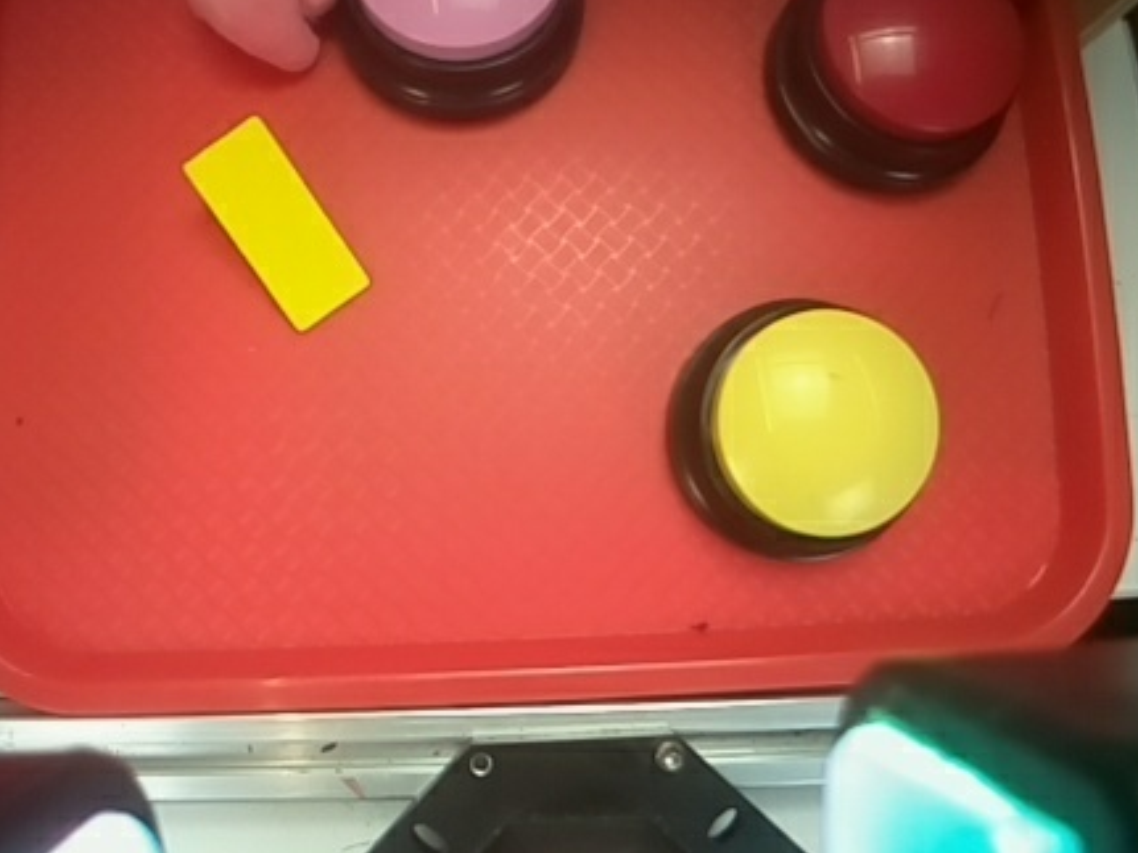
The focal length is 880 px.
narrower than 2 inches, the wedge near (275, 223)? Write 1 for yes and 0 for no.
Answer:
1
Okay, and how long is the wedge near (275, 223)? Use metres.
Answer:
It's 0.065 metres long.
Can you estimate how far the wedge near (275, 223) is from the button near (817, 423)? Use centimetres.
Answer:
~18.3 centimetres
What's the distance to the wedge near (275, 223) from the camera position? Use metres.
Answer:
Looks like 0.284 metres.
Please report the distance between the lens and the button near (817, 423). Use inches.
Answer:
I'd say 10.3 inches.
